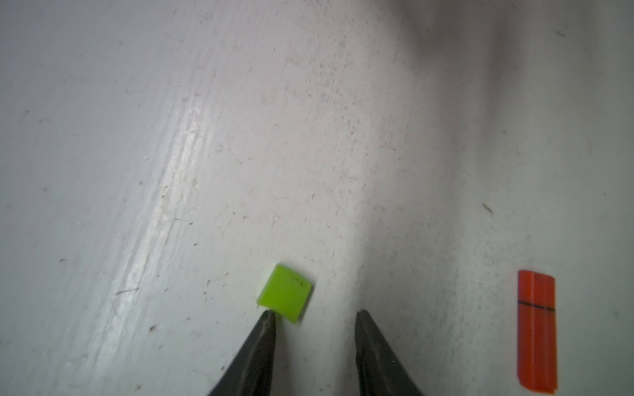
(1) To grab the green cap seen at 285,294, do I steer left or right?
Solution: left
